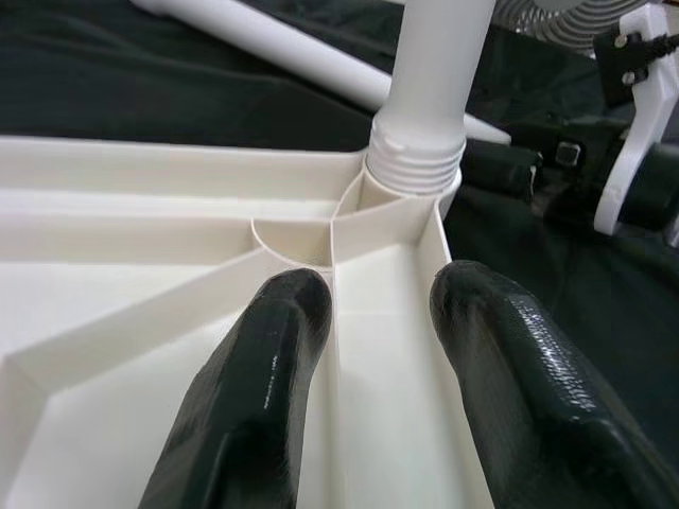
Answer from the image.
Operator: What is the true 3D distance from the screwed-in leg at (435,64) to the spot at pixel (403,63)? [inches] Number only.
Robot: 0.6
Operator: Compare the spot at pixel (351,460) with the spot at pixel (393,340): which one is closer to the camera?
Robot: spot at pixel (351,460)
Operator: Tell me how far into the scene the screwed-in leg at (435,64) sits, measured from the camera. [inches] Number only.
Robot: 6.9
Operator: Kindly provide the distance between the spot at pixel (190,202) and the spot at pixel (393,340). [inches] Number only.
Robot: 4.6
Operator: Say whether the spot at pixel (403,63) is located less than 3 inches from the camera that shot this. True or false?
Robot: False
